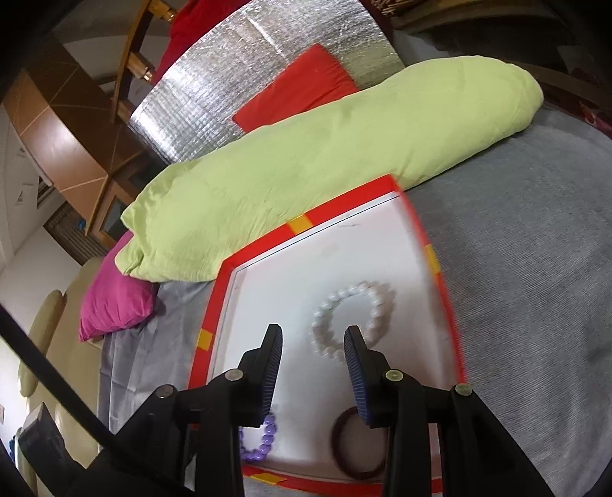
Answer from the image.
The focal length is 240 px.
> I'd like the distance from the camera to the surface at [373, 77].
About 54.9cm.
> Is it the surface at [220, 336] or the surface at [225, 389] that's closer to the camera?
The surface at [225, 389].
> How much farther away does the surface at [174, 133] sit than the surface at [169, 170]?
About 26.6cm.
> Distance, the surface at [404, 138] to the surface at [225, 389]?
About 26.1cm.
